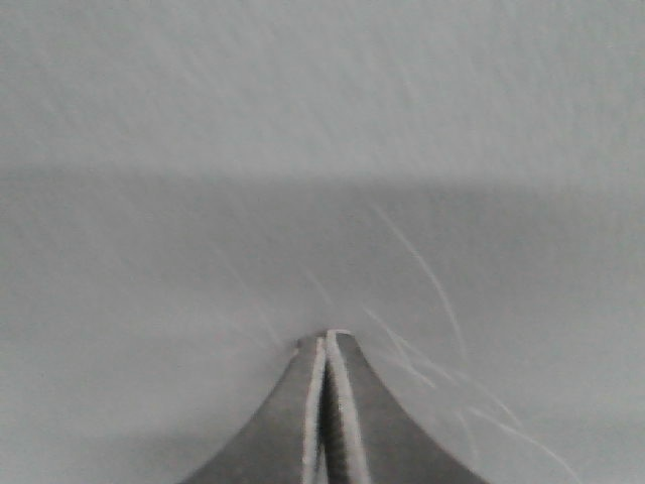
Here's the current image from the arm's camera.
> How far from the camera would you say the spot at <180, 256> is? A rough figure will do.
0.11 m
> How far from the camera would you say the spot at <378, 252> is? A rough figure will do.
0.11 m
> How far from the camera would you say the spot at <362, 47> is? A rough figure will do.
0.10 m
> How far from the camera would you say the spot at <143, 140> is? A rough figure will do.
0.10 m
> How far from the camera would you say the spot at <626, 441> is? A rough figure will do.
0.13 m
> How far from the camera would you say the spot at <331, 239> is? A rough figure will do.
0.11 m
